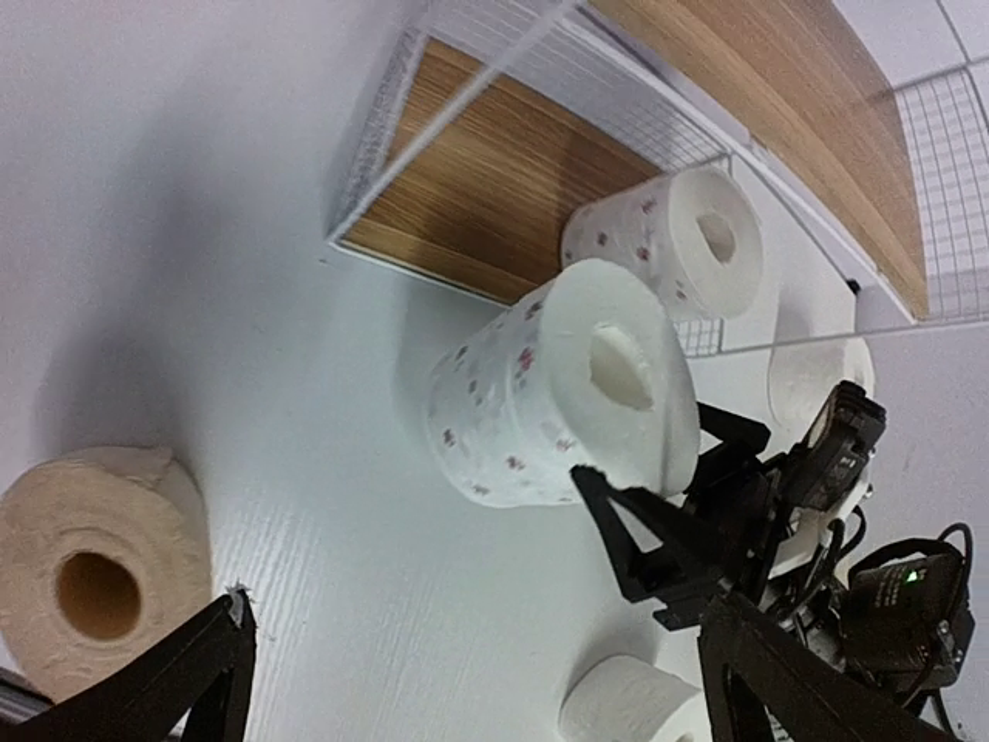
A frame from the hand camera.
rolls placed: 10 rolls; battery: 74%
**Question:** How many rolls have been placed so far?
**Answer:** 10 rolls

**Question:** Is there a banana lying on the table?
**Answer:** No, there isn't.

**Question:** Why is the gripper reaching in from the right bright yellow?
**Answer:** It isn't yellow; it's black.

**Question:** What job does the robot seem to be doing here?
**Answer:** Putting paper rolls on a rack.

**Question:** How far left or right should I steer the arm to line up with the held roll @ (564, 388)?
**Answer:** Right by 0.034m

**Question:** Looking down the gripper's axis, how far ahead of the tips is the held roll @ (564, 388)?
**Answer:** 0.126m

